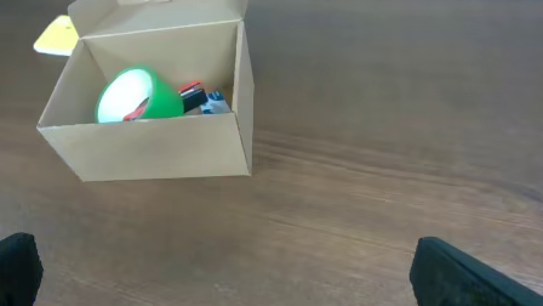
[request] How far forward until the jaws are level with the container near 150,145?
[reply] 25.5 centimeters.
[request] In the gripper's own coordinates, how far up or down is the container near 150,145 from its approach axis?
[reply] Down 11.6 centimeters.
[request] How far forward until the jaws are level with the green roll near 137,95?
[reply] 31.2 centimeters.
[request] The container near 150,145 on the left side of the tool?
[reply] Yes.
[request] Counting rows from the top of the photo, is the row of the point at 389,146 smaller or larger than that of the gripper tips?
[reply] Smaller.
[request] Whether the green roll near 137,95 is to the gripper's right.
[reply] No.
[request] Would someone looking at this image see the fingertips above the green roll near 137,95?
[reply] No.
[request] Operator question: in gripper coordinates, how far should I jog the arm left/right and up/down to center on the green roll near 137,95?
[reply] Left 9.6 centimeters, down 8.8 centimeters.
